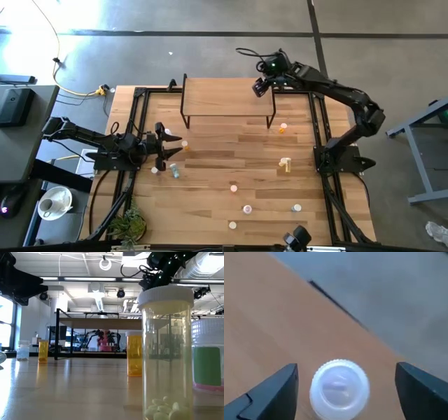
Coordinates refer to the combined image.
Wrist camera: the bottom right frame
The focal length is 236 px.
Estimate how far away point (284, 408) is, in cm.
8.1
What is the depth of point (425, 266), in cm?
149.7
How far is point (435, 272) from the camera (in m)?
1.485
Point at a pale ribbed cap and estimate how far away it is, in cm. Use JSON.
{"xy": [339, 391], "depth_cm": 13.0}
